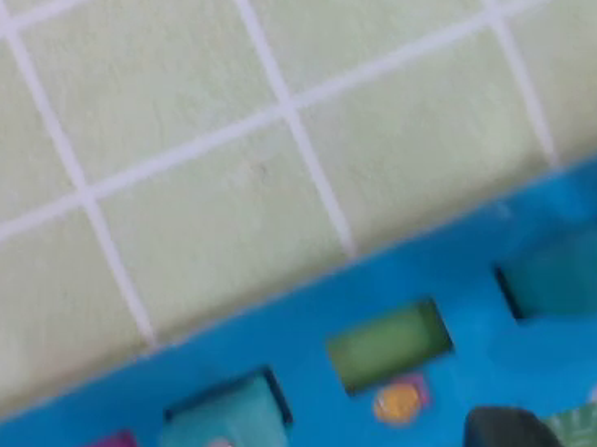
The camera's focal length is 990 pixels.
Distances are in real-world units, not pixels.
Between point x=169, y=17 and point x=65, y=73, the distance is 25mm.
The segment joining point x=283, y=285 and point x=225, y=33 has a length of 55mm.
Straight-line distance, point x=238, y=216 to point x=353, y=140: 30mm.
In camera coordinates, point x=353, y=140 has a depth of 213mm.
The depth at point x=283, y=285 is 213mm.
The camera sees point x=169, y=17 at a depth of 214mm.
The distance between the lens and point x=238, y=216 is 213mm.
Point x=65, y=73 sits 213mm from the camera.
